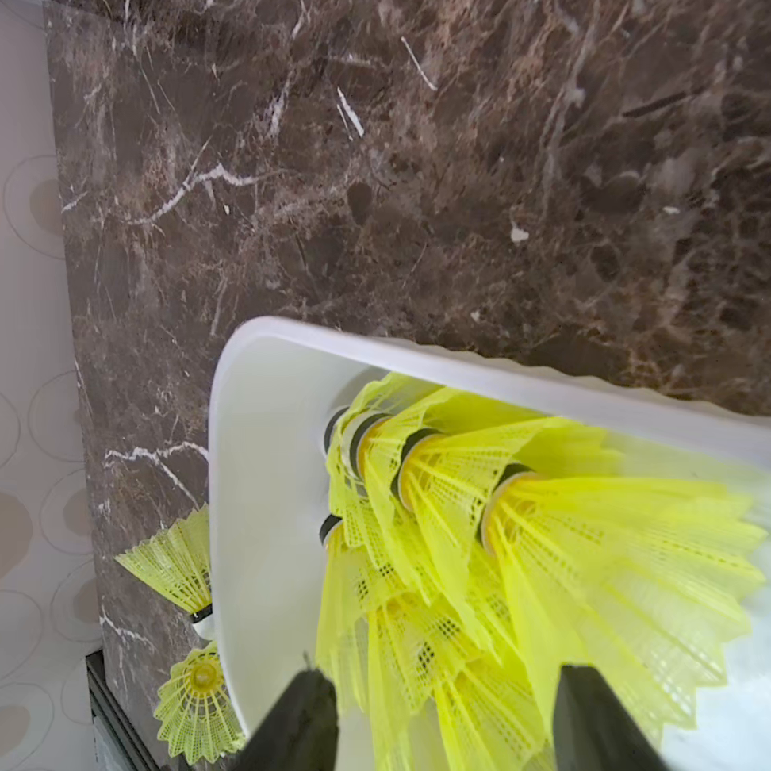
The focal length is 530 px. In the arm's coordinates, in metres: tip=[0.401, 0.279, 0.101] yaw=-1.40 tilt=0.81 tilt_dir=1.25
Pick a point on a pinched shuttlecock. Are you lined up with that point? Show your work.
Pinched shuttlecock: at (202, 730)
Where the gripper would land if lowered vertically: (651, 547)
Error right in the image ~ -0.259 m
Error up in the image ~ -0.172 m
Image right, in the arm's axes = (cos(yaw), sin(yaw)) = (cos(-1.40), sin(-1.40)) = (0.170, -0.985)
Image up, in the arm's axes = (-sin(yaw), cos(yaw)) = (0.985, 0.170)
Move = error right * image right + error up * image up = -0.259 * (0.170, -0.985) + (-0.172) * (0.985, 0.170) = (-0.213, 0.226) m
New position = tip + move = (0.401, 0.279) + (-0.213, 0.226) = (0.188, 0.505) m
Length of the move = sqrt((-0.213)**2 + 0.226**2) = 0.311 m
Lined up (within 0.02 m)? 0.311 >= 0.02, so no
